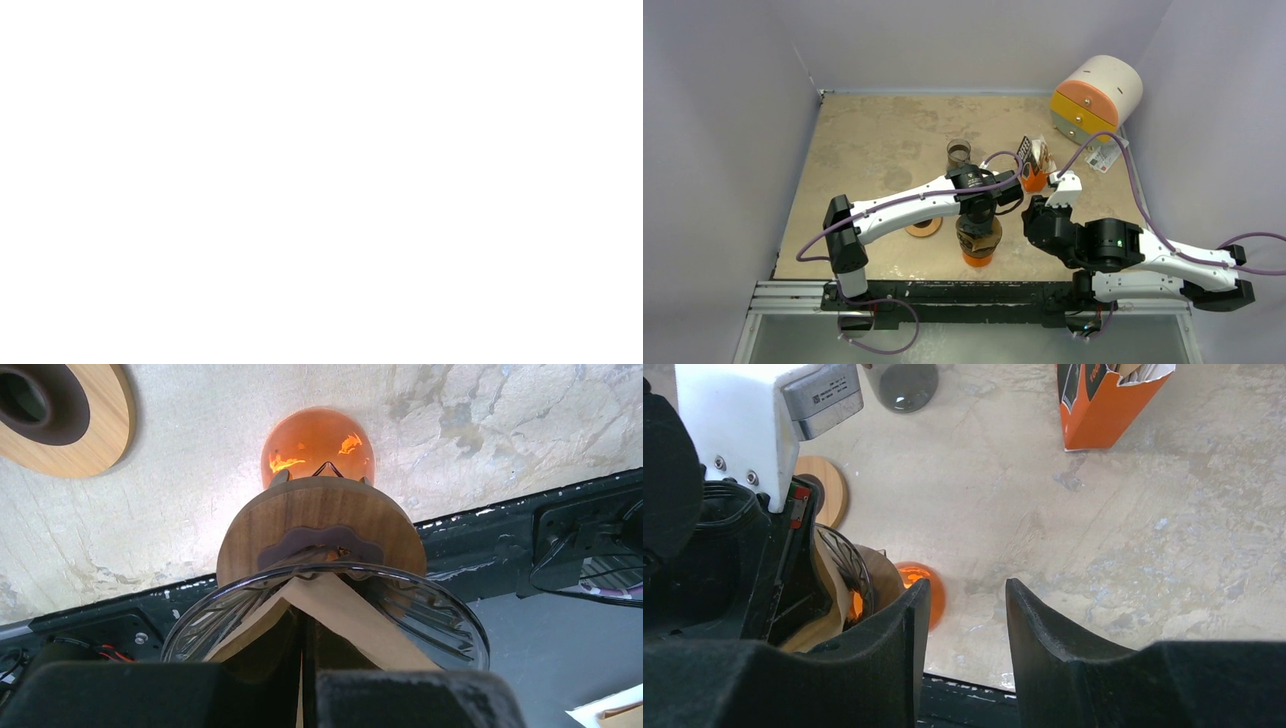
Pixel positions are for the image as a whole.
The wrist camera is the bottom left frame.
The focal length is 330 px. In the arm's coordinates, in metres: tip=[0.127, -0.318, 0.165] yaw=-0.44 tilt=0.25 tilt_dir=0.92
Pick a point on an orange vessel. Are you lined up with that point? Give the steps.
Orange vessel: pixel (318, 443)
Going straight down, the gripper lands at: (306, 478)
Gap right in the image: about 0.008 m
Gap up in the image: about 0.036 m
Image right, in the arm's axes = (cos(yaw), sin(yaw)) = (cos(-0.44), sin(-0.44)) = (0.905, -0.426)
Image up, in the arm's axes = (-sin(yaw), cos(yaw)) = (0.426, 0.905)
Move = gap right * image right + gap up * image up = 0.008 * (0.905, -0.426) + 0.036 * (0.426, 0.905) = (0.023, 0.029) m
New position = tip + move = (0.127, -0.318) + (0.023, 0.029) = (0.150, -0.289) m
Distance to move = sqrt(0.023^2 + 0.029^2) = 0.037 m
Lined up (within 0.02 m)? 0.037 >= 0.02, so no
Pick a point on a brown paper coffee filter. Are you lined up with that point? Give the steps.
Brown paper coffee filter: pixel (372, 617)
Going straight down, the gripper lands at: (306, 478)
Gap right in the image: about 0.020 m
Gap up in the image: about 0.028 m (measured in the arm's xy plane; from this camera angle, the point appears below the landing spot)
Image right, in the arm's axes = (cos(yaw), sin(yaw)) = (cos(-0.44), sin(-0.44)) = (0.905, -0.426)
Image up, in the arm's axes = (-sin(yaw), cos(yaw)) = (0.426, 0.905)
Move = gap right * image right + gap up * image up = 0.020 * (0.905, -0.426) + 0.028 * (0.426, 0.905) = (0.030, 0.017) m
New position = tip + move = (0.127, -0.318) + (0.030, 0.017) = (0.157, -0.301) m
Distance to move = sqrt(0.030^2 + 0.017^2) = 0.034 m
Lined up (within 0.02 m)? 0.034 >= 0.02, so no
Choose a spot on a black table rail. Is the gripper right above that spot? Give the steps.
Black table rail: pixel (531, 538)
Going straight down, the gripper lands at: (306, 478)
Gap right in the image: about 0.219 m
Gap up in the image: about -0.063 m
Image right, in the arm's axes = (cos(yaw), sin(yaw)) = (cos(-0.44), sin(-0.44)) = (0.905, -0.426)
Image up, in the arm's axes = (-sin(yaw), cos(yaw)) = (0.426, 0.905)
Move = gap right * image right + gap up * image up = 0.219 * (0.905, -0.426) + (-0.063) * (0.426, 0.905) = (0.171, -0.150) m
New position = tip + move = (0.127, -0.318) + (0.171, -0.150) = (0.298, -0.468) m
Distance to move = sqrt(0.171^2 + (-0.150)^2) = 0.227 m
Lined up (within 0.02 m)? 0.227 >= 0.02, so no
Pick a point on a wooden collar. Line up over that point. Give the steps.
Wooden collar: pixel (250, 531)
Going straight down, the gripper lands at: (306, 478)
Gap right in the image: about -0.024 m
Gap up in the image: about 0.033 m (measured in the arm's xy plane; from this camera angle, the point appears below the landing spot)
Image right, in the arm's axes = (cos(yaw), sin(yaw)) = (cos(-0.44), sin(-0.44)) = (0.905, -0.426)
Image up, in the arm's axes = (-sin(yaw), cos(yaw)) = (0.426, 0.905)
Move = gap right * image right + gap up * image up = -0.024 * (0.905, -0.426) + 0.033 * (0.426, 0.905) = (-0.008, 0.040) m
New position = tip + move = (0.127, -0.318) + (-0.008, 0.040) = (0.119, -0.278) m
Distance to move = sqrt((-0.008)^2 + 0.040^2) = 0.041 m
Already lined up (within 0.02 m)? 0.041 >= 0.02, so no
